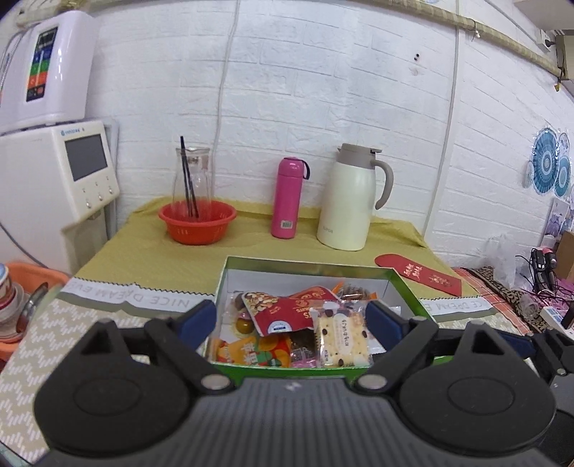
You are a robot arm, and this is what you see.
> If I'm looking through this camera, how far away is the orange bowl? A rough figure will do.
The orange bowl sits about 0.52 meters away.
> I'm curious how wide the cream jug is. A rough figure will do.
roughly 0.15 meters
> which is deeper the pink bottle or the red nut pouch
The pink bottle, I'd say.
